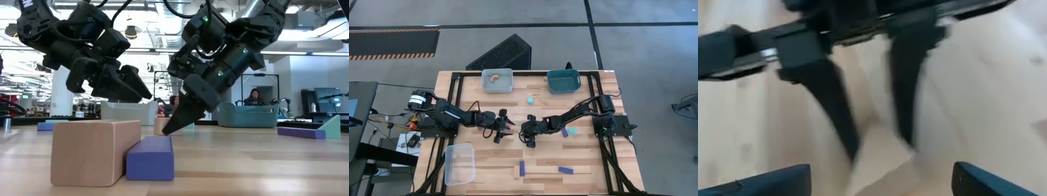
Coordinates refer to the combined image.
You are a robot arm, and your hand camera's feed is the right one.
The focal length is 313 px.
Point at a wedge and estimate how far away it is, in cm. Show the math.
Location: (877, 182)
Endpoints: (848, 183), (907, 145)
Apparent size = √((907 − 848)² + (183 − 145)²) = 70 px
Actual size ≈ 3.9 cm
Depth = focal length × actual size / apparent size = 313 × 3.9 / 70 = 17.4 cm
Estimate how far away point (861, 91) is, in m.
0.235
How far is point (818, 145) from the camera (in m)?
0.210
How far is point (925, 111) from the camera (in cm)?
21.1
